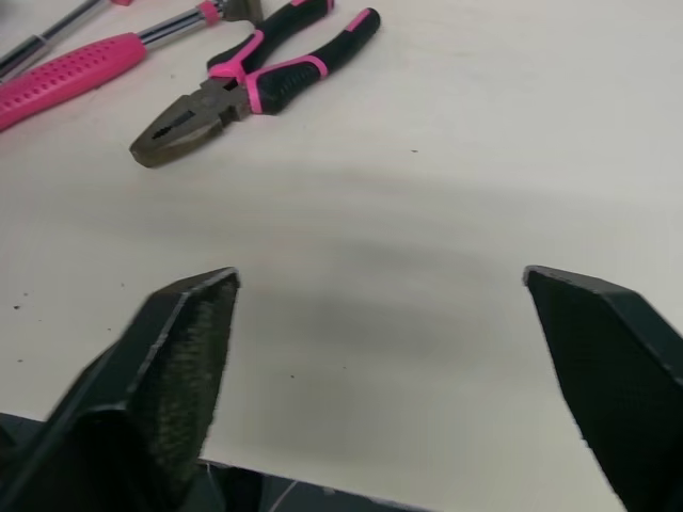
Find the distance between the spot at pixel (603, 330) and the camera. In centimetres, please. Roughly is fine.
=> 7 centimetres
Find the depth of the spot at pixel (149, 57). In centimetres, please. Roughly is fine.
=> 23 centimetres
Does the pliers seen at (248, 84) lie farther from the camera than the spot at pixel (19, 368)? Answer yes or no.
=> yes
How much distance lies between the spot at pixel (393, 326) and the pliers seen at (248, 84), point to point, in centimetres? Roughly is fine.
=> 14 centimetres
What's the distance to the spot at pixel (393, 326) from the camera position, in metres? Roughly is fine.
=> 0.14 metres
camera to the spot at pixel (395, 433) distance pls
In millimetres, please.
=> 125 millimetres
